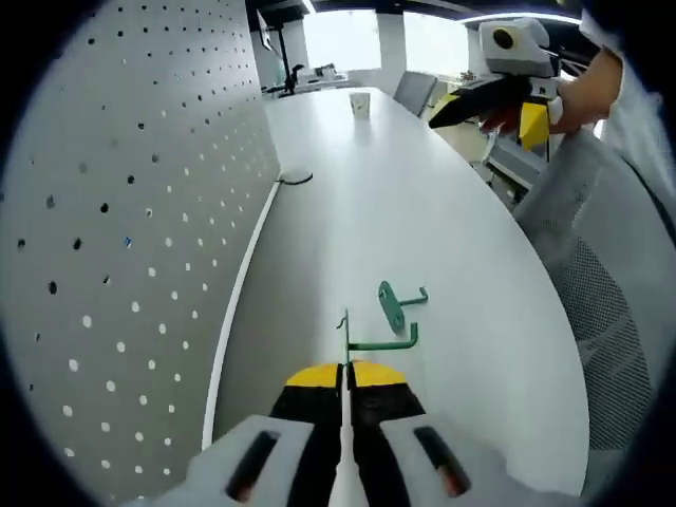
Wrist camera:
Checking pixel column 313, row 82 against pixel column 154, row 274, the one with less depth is pixel column 154, row 274.
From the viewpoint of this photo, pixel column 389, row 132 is 19.3 inches away.
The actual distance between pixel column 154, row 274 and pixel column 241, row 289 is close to 4.6 inches.
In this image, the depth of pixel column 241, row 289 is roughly 8.5 inches.
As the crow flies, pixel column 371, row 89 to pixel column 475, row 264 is 63.8 inches.
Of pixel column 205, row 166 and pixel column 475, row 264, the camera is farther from pixel column 475, row 264.
